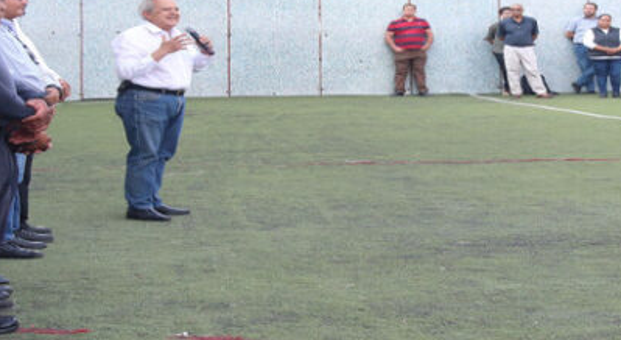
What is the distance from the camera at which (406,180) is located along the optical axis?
1011 centimetres

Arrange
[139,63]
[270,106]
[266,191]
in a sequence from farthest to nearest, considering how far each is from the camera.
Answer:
[270,106] > [266,191] > [139,63]

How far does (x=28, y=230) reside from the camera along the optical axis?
746cm

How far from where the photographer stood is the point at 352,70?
23.3 meters

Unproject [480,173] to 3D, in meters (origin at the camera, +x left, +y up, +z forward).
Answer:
(-1.44, -0.03, 10.47)

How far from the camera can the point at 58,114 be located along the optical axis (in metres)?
18.3

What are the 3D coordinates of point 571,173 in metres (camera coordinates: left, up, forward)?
(-2.18, -0.03, 10.27)

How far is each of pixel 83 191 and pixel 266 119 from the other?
7.40 meters

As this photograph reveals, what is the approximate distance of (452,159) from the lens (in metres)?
11.6

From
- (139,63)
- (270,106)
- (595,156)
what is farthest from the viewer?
(270,106)

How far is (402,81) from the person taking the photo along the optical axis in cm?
2287

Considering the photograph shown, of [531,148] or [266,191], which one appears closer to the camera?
[266,191]

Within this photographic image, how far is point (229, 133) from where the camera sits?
14.9m

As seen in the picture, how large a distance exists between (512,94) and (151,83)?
573 inches

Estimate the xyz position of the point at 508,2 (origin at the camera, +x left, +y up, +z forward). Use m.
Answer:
(-3.76, 3.18, 23.37)

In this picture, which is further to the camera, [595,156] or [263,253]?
[595,156]

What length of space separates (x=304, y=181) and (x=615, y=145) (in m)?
4.02

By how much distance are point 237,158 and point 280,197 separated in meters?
2.93

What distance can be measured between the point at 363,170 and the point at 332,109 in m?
8.17

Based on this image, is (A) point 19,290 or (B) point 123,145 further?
(B) point 123,145

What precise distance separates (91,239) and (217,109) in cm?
1159

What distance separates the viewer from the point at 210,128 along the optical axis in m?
15.6

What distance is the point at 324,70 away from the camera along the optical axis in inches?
916
